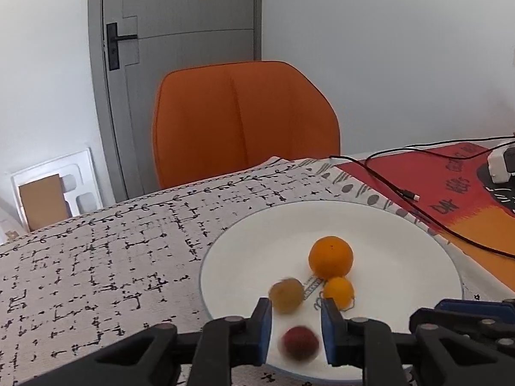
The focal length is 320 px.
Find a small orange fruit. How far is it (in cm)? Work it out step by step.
Pixel: (331, 258)
Edges: (309, 262), (352, 252)
Span in pixels = √((352 − 309)² + (262 − 252)²) = 44 px
Real span ≈ 3.7 cm
Depth = focal length × real span ÷ span in pixels = 320 × 3.7 ÷ 44 = 26.9 cm
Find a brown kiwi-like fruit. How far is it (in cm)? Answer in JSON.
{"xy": [285, 295], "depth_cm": 23.2}
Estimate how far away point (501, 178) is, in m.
0.49
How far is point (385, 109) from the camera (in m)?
0.99
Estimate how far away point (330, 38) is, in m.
1.08
